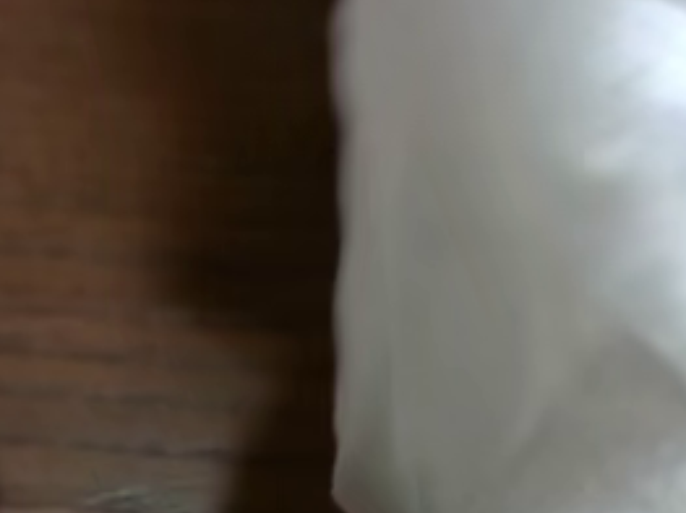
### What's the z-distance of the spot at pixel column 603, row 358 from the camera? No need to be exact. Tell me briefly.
The depth is 19 centimeters.

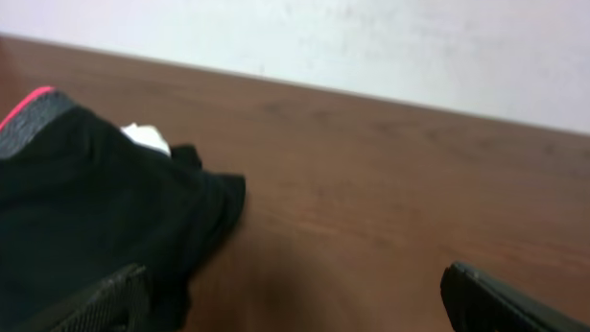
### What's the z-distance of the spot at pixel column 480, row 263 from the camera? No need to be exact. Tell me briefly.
The depth is 37 centimeters.

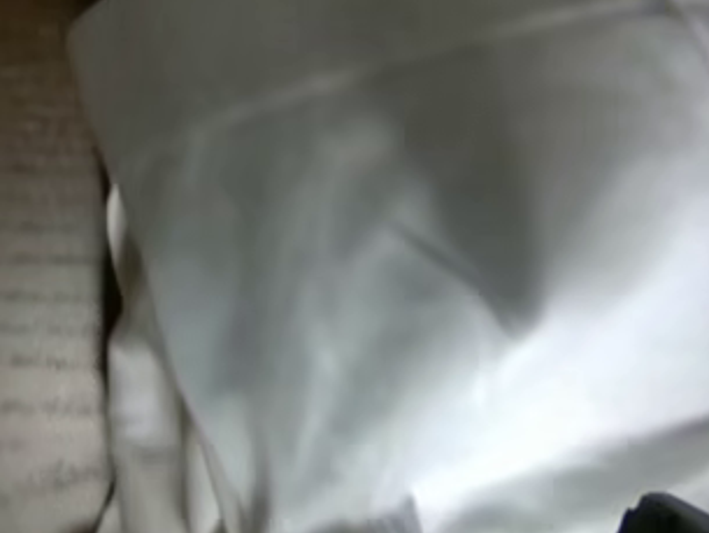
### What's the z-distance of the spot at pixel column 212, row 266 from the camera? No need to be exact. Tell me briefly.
The depth is 9 centimeters.

